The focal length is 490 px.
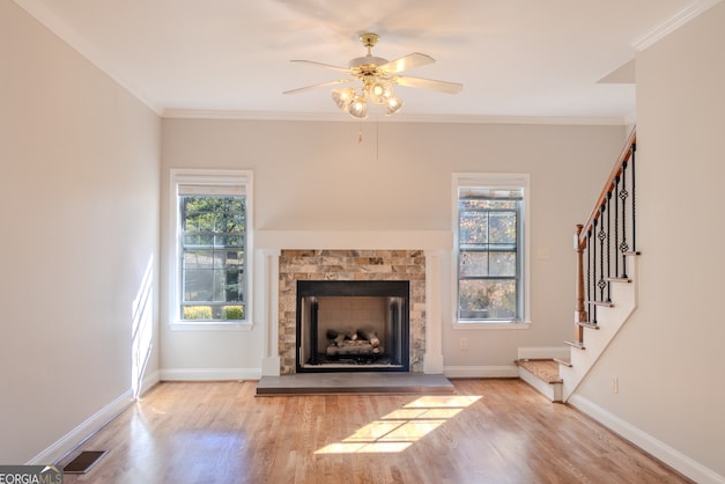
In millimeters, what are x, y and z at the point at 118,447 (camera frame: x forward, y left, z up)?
(3433, 1711, -1439)

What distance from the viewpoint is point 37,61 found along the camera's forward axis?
299 cm

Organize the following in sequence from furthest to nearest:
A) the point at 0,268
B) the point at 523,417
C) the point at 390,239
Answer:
the point at 390,239 > the point at 523,417 > the point at 0,268

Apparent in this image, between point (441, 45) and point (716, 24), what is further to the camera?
point (441, 45)

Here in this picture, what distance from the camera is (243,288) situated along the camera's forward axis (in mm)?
5328

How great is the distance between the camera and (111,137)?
4020mm

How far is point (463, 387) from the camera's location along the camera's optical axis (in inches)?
198

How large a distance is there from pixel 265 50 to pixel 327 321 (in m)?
3.01

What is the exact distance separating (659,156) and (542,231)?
2191mm

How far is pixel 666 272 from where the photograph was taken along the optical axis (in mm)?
3215

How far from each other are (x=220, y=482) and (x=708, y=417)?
9.44ft

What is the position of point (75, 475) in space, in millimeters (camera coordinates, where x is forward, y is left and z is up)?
(2982, 1747, -1419)

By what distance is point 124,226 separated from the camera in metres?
4.27

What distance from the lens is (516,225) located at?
5518mm

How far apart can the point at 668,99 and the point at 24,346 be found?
4.29 meters

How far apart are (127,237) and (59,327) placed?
1.26 meters

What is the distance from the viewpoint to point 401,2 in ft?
9.56

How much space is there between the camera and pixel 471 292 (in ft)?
18.0

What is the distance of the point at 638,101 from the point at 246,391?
419 cm

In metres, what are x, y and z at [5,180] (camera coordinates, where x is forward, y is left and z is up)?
(2.69, 1.96, 0.34)

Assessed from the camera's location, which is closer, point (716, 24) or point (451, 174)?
point (716, 24)

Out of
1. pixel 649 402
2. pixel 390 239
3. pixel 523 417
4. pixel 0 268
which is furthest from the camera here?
pixel 390 239

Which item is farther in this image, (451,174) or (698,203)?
(451,174)
